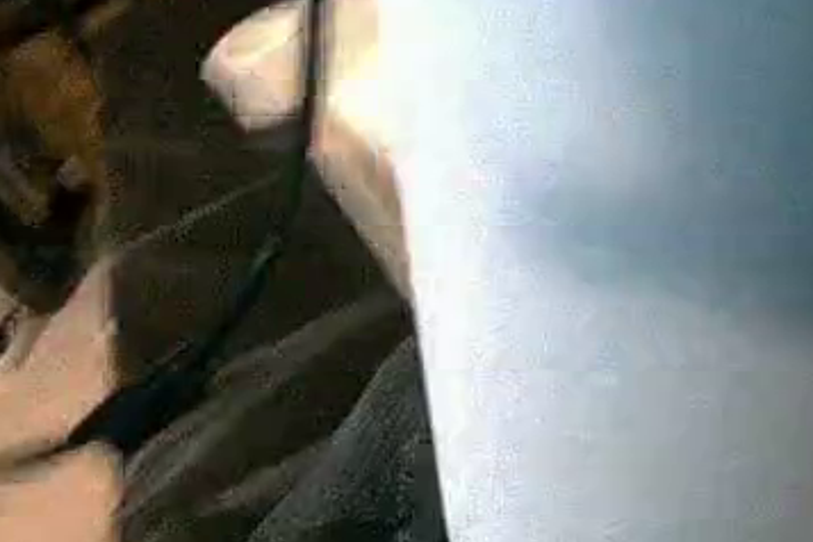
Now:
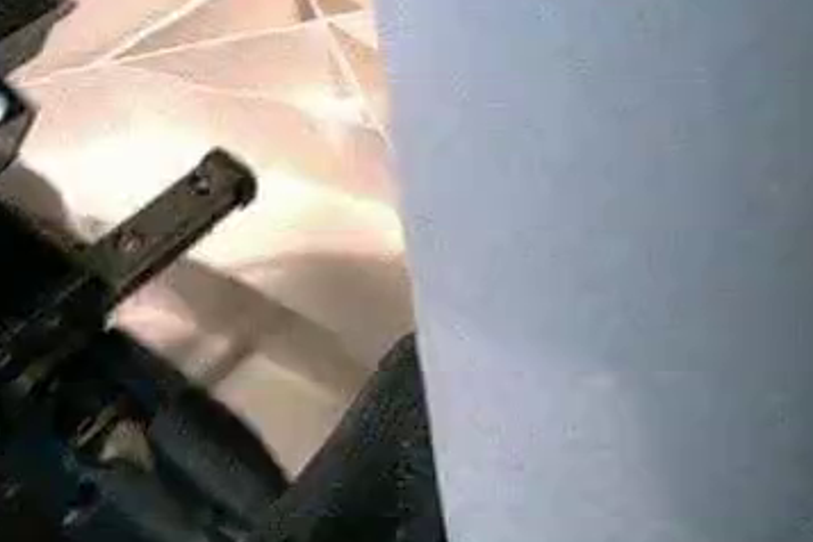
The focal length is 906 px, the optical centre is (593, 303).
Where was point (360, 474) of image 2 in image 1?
on the gripper
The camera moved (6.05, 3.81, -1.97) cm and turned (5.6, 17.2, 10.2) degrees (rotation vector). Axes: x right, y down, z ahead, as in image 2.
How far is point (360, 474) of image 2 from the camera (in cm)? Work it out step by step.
In image 1: it moves with the camera, so can't triangulate
Estimated depth ≈ 7.6 cm
